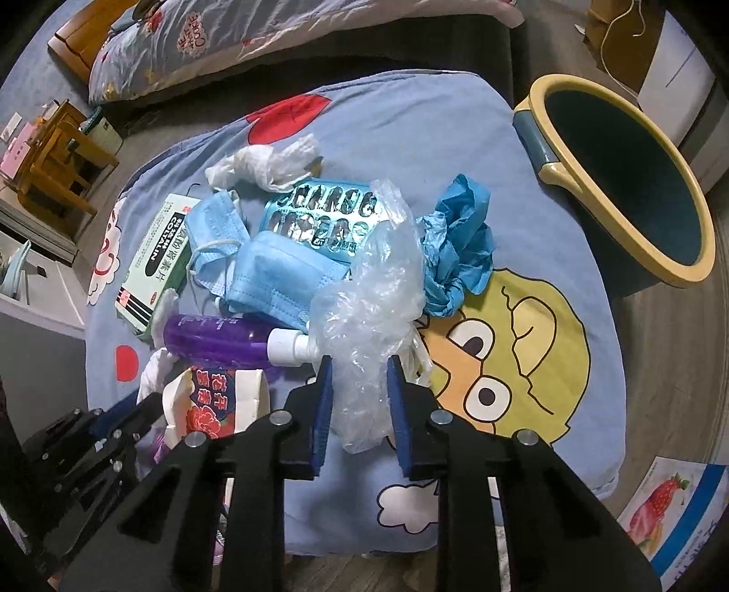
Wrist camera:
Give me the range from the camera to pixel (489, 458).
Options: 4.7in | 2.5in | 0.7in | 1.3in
2.5in
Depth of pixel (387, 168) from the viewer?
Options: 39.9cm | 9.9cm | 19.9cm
19.9cm
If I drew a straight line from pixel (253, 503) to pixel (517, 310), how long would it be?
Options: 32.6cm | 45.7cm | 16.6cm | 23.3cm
16.6cm
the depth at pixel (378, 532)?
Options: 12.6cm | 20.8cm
12.6cm
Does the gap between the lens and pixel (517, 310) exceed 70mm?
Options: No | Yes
Yes
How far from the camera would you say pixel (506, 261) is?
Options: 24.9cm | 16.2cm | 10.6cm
16.2cm
